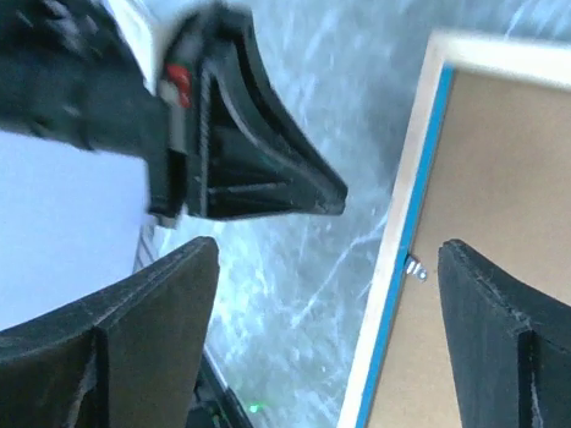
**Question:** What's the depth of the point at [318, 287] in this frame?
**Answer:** 390mm

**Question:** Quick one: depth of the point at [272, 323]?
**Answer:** 448mm

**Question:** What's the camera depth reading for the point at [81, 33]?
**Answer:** 257mm

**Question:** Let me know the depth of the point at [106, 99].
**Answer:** 252mm

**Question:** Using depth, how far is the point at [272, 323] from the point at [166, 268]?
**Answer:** 337mm

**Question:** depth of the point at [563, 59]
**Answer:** 213mm

